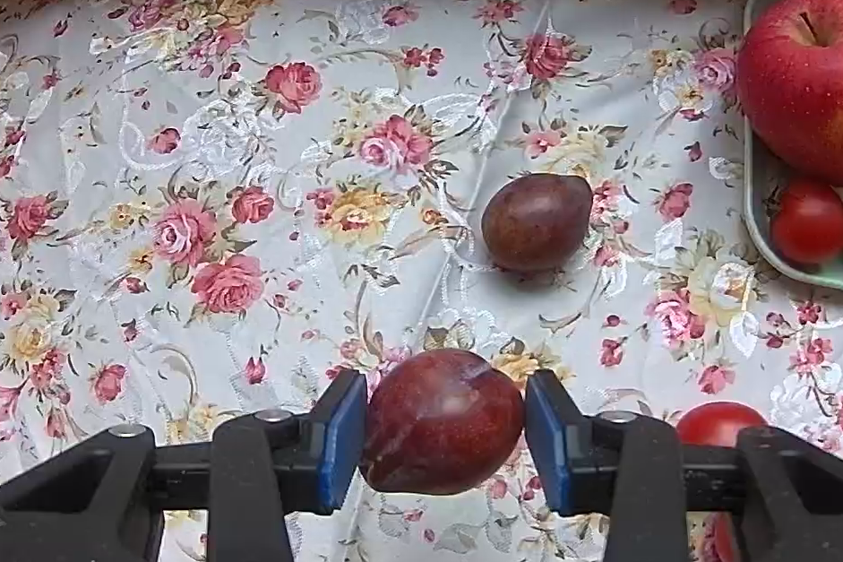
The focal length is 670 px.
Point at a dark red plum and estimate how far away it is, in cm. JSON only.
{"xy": [442, 422], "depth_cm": 13.1}
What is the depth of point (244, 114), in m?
0.271
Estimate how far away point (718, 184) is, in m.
0.261
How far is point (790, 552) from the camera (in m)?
0.061
